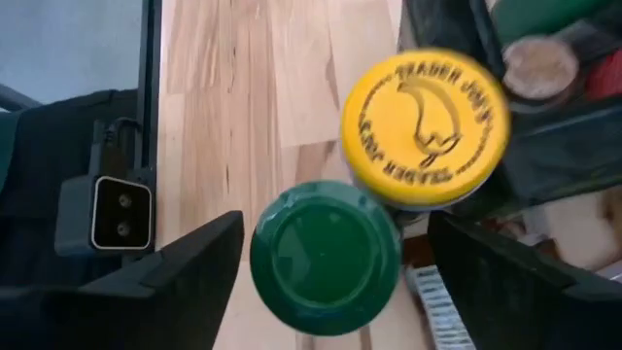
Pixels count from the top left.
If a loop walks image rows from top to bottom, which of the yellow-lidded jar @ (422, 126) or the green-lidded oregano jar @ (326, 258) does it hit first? the yellow-lidded jar
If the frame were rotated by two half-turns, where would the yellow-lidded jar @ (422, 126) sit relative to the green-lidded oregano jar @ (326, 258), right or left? right
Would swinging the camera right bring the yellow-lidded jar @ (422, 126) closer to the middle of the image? yes
